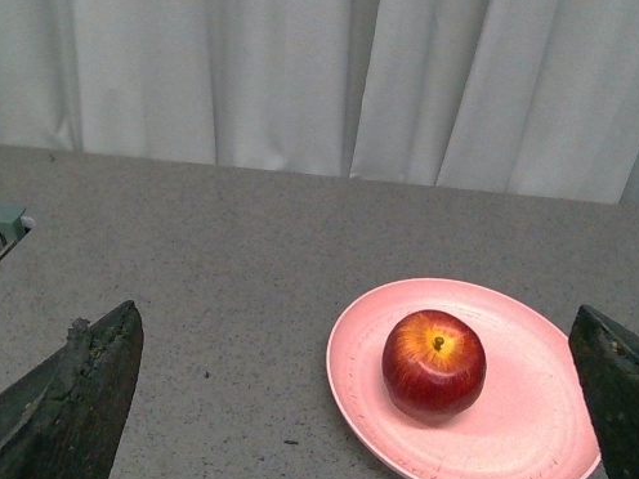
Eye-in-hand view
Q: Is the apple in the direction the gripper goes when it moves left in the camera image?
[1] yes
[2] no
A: [2] no
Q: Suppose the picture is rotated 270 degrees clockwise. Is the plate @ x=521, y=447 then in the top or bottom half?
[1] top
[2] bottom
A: [1] top
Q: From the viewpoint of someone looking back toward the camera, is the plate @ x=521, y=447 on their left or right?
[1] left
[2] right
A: [1] left
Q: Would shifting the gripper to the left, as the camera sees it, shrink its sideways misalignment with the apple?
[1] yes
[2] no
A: [2] no
